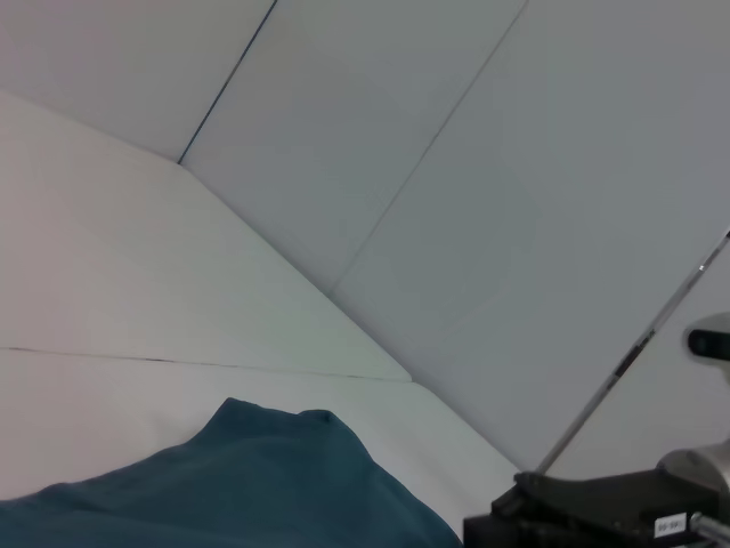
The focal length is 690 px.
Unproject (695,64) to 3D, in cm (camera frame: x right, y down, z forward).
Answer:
(39.0, -24.8, 81.0)

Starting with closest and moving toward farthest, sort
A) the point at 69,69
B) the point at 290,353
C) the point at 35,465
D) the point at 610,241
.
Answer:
the point at 35,465, the point at 290,353, the point at 610,241, the point at 69,69

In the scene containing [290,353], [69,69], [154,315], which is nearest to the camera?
[154,315]

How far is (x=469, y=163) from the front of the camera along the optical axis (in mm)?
935

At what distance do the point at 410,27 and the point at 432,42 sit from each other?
46 mm

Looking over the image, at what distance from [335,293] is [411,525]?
0.528m

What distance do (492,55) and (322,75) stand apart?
0.270m

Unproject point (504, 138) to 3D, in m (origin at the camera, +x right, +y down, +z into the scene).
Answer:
(0.193, -0.184, 0.914)

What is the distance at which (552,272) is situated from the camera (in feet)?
2.826

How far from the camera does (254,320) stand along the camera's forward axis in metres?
0.726

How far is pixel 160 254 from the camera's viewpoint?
28.62 inches

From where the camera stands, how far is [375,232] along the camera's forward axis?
99.4cm

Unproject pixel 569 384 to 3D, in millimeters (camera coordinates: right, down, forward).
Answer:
(253, 126, 835)

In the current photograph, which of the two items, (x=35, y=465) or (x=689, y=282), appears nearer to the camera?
(x=35, y=465)

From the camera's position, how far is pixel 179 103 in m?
1.117

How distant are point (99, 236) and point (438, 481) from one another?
394mm

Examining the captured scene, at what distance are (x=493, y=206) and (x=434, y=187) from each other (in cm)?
9.1

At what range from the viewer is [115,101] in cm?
103.5

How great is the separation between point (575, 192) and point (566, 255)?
0.079 metres

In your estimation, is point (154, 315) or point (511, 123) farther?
point (511, 123)

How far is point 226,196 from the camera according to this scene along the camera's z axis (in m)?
1.136

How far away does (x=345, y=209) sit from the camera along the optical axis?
102.5cm

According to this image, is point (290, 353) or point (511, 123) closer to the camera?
point (290, 353)
